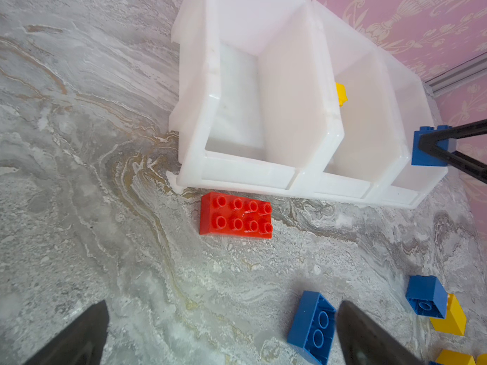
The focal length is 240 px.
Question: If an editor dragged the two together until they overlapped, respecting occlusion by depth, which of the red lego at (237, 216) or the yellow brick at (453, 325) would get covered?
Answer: the yellow brick

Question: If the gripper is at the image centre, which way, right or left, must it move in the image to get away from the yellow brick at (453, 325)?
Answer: left

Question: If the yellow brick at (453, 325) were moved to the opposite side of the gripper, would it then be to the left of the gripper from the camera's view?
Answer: yes

